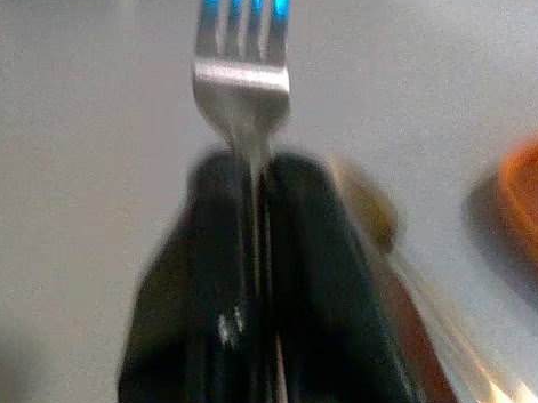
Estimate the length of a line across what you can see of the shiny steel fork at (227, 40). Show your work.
True size: about 2.4 cm
Endpoints: (196, 40), (284, 42)
Apparent size = sqrt((284 - 196)^2 + (42 - 40)^2) = 88 px
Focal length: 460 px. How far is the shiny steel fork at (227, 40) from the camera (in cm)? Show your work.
Distance = focal length * true size / apparent size = 460 * 2.4 / 88 = 12.5 cm
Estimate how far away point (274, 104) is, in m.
0.118
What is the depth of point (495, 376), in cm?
15.8
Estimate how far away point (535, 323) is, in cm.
17.5
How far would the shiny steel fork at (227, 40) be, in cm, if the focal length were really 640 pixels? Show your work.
Distance = focal length * true size / apparent size = 640 * 2.4 / 88 = 17.5 cm
